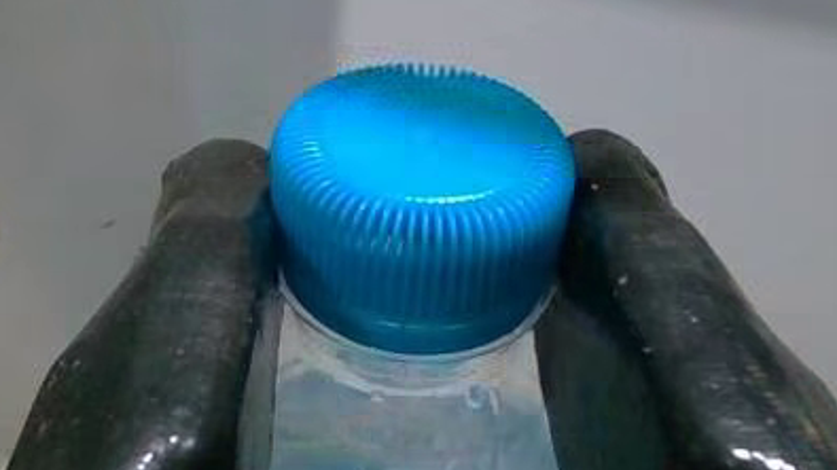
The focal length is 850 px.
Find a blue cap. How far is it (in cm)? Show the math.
Position in the image: (418, 176)
Endpoints: (274, 209), (566, 209)
Span in pixels = 566 - 274 = 292 px
Real span ≈ 2.8 cm
Depth = focal length · real span / span in pixels = 850 · 2.8 / 292 = 8.2 cm
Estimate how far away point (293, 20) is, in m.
0.21
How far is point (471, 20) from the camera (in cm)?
19.1
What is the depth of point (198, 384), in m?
0.06
